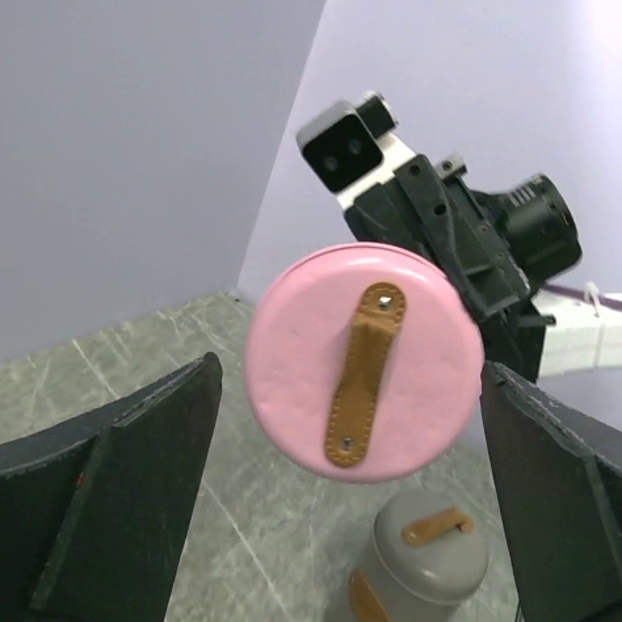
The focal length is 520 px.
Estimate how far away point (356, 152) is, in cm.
31.1
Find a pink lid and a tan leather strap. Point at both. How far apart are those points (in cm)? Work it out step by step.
Pink lid: at (297, 345), depth ≈ 21.2 cm
Tan leather strap: at (381, 307), depth ≈ 20.9 cm
Difference across the image ≈ 3.8 cm
Depth difference = 21.2 − 20.9 = 0.3 cm
Distance = √(difference across the image² + depth difference²) = √(3.8² + 0.3²) = 3.8 cm
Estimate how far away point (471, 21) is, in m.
0.760
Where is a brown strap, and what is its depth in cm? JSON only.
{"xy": [361, 589], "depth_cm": 46.5}
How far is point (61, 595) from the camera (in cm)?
7.6
